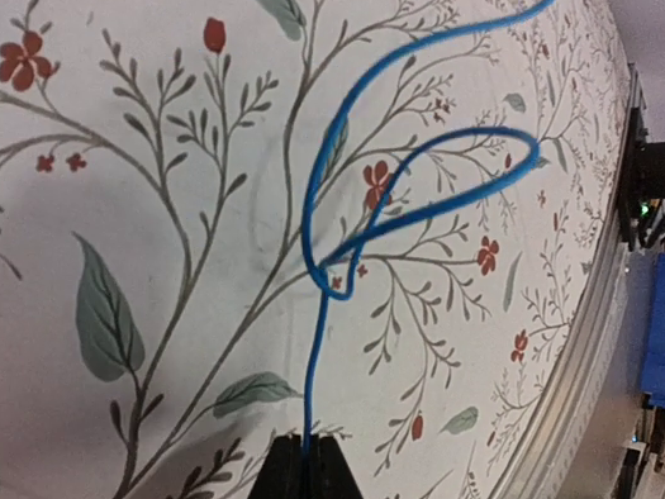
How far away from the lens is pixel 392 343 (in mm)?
140

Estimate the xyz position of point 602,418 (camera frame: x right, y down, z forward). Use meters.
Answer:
(0.279, 0.175, 0.364)

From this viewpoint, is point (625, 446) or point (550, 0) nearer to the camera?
point (550, 0)

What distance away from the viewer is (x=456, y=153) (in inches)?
6.35

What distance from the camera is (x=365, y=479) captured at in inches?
5.36

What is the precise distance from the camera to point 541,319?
225 mm

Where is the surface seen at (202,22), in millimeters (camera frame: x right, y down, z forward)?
(-31, -56, 92)

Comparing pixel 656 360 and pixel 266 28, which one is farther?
pixel 656 360

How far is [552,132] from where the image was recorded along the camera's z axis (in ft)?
0.761

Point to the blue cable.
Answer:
(308, 208)

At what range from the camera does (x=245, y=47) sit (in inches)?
3.97

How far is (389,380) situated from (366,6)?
0.412ft

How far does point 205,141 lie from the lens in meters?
0.096

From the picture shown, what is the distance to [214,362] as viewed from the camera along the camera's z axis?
0.326 feet

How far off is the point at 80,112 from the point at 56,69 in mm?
11

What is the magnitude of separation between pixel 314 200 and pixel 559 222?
0.615 feet

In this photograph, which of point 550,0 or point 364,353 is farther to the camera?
point 550,0
